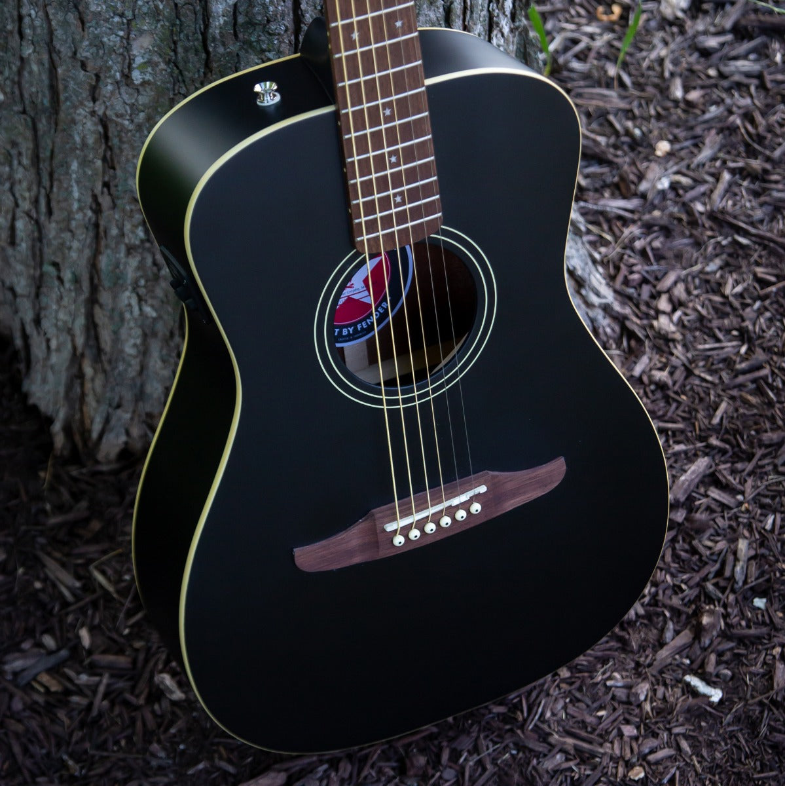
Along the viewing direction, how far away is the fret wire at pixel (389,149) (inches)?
33.5 in
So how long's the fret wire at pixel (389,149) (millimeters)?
52 mm
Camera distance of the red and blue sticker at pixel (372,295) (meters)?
0.932 m
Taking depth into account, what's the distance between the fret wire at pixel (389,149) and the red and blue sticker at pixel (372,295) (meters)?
0.117 m
